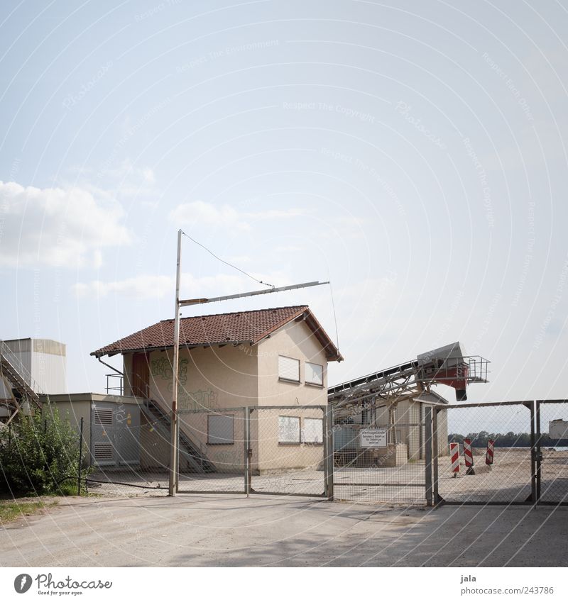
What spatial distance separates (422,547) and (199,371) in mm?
20097

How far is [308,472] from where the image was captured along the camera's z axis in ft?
88.4

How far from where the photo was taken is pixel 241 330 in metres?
28.5

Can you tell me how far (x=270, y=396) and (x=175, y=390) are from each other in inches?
435

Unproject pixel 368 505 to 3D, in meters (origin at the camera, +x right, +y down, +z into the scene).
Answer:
(1.81, 4.39, 14.06)

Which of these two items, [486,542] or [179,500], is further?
[179,500]

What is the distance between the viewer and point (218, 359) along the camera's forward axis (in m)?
28.1

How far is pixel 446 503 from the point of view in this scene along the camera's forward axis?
13477mm

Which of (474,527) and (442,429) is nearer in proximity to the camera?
(474,527)

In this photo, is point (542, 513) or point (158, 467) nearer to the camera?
point (542, 513)

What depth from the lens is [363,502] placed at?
14461mm

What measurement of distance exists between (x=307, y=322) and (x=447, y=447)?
58.7 ft

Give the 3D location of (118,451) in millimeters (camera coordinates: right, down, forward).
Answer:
(-6487, 5889, 25609)

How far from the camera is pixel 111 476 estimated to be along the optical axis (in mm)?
23453

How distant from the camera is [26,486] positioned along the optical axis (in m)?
16.8

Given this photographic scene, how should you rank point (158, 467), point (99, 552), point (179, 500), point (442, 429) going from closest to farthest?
point (99, 552) < point (179, 500) < point (158, 467) < point (442, 429)

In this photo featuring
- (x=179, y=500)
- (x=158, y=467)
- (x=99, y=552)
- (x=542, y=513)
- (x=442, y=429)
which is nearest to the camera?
(x=99, y=552)

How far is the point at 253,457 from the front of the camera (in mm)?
26000

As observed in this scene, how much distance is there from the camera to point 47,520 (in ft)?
41.3

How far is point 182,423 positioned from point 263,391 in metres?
3.86

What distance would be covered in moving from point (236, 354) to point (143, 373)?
4.87 m

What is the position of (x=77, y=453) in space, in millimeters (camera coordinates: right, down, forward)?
(-5564, 4118, 17656)

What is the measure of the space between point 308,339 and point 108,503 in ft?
58.8
